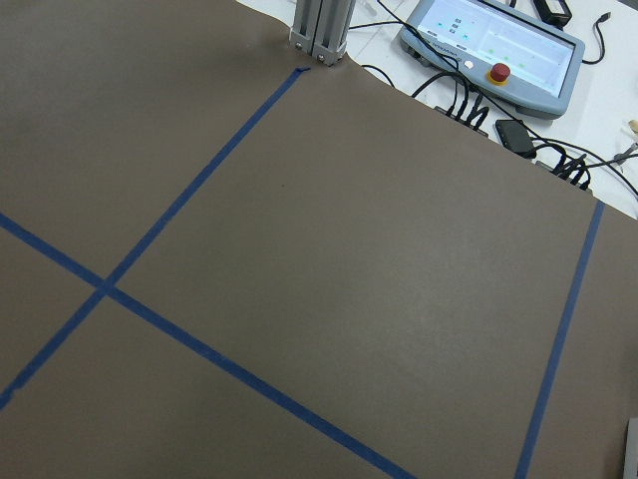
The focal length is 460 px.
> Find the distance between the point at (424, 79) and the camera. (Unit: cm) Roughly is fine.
approximately 76 centimeters
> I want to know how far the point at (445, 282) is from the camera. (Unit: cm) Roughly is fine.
approximately 47 centimeters
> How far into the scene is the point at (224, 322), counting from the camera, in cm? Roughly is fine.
approximately 41 centimeters
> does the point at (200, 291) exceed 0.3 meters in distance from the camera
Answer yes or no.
yes
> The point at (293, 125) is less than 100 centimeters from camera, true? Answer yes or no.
yes
